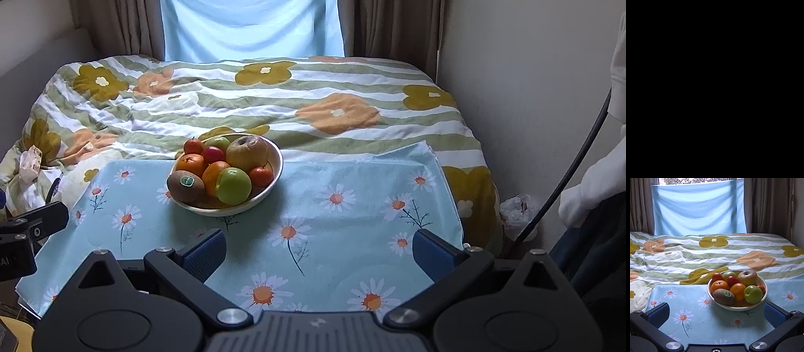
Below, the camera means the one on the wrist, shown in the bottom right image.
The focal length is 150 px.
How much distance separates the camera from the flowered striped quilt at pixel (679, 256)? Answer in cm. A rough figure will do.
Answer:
115
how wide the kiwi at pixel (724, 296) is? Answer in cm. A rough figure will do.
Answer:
4
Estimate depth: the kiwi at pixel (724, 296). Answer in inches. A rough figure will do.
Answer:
16
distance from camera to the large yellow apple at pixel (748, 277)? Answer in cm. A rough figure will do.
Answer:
47
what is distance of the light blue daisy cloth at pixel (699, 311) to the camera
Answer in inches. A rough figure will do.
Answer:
17
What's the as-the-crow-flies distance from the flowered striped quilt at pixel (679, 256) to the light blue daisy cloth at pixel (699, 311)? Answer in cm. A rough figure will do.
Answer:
79
